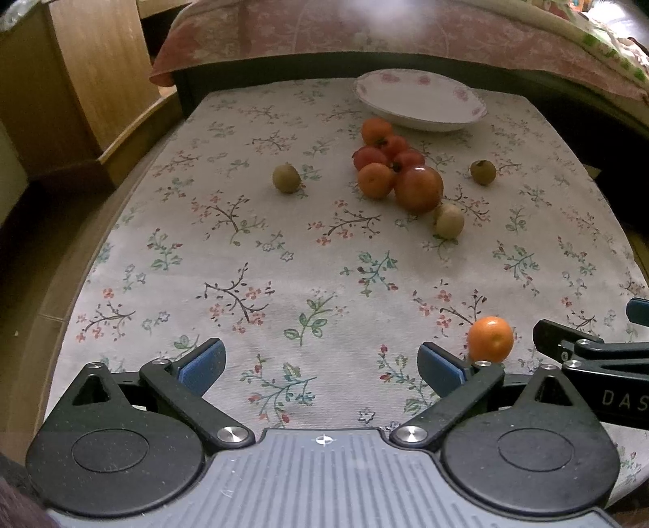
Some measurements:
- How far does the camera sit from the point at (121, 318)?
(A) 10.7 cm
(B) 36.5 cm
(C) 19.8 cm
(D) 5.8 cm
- C
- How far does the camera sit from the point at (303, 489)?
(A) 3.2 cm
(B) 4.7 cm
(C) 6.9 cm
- B
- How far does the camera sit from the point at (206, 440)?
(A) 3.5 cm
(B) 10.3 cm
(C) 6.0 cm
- C
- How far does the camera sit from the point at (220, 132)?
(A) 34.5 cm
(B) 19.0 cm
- A
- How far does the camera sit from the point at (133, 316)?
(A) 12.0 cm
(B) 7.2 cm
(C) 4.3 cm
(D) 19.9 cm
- D
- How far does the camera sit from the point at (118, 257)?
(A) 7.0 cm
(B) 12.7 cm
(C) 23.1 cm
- C
